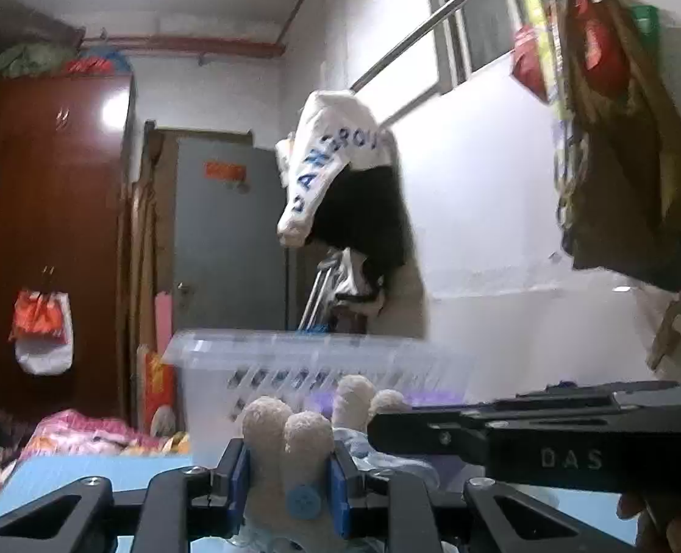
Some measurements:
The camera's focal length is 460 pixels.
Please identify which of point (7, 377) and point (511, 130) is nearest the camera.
Point (511, 130).

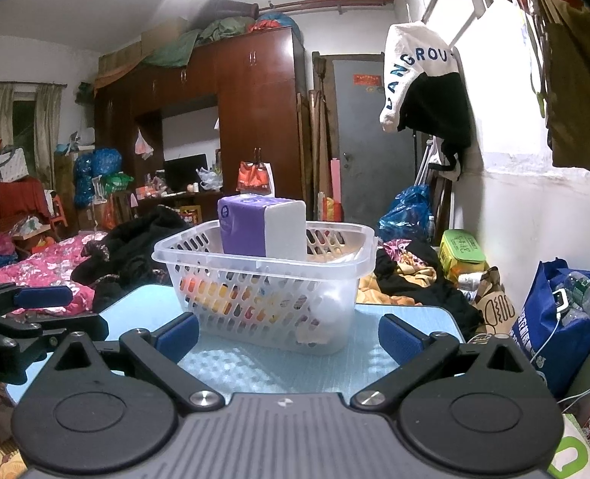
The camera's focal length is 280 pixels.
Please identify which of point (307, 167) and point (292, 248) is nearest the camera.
Point (292, 248).

